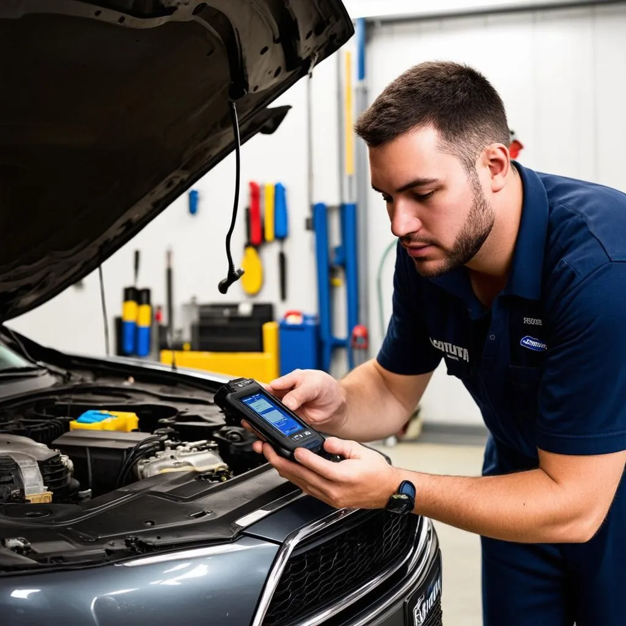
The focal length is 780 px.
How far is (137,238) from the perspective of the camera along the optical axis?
200 inches

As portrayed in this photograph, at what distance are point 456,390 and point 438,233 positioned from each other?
3.47 metres

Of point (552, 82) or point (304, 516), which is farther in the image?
point (552, 82)

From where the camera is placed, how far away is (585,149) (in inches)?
175

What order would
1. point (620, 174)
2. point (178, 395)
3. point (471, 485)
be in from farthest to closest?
point (620, 174), point (178, 395), point (471, 485)

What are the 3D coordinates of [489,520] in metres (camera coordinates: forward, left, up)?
(1.32, -0.30, -0.35)

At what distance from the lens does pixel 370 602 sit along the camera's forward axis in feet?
4.59

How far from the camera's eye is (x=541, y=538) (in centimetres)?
135

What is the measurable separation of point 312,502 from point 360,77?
362 centimetres

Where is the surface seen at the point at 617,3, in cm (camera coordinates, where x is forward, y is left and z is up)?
(427, -165, 168)

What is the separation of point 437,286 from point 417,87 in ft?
1.51

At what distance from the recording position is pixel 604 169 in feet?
14.5

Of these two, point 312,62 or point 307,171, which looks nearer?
point 312,62

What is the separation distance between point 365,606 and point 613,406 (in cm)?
55

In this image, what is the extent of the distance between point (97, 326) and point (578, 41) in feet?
11.3

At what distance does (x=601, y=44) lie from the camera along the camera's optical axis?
4328 millimetres

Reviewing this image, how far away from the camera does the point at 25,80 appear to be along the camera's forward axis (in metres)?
1.44

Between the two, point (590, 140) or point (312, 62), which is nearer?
point (312, 62)

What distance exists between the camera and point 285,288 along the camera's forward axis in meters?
4.80

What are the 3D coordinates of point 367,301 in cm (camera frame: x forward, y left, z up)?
(480, -33, 7)

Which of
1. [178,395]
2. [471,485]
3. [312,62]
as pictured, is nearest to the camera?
[471,485]

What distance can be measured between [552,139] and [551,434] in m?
3.50

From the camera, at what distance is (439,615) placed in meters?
1.66
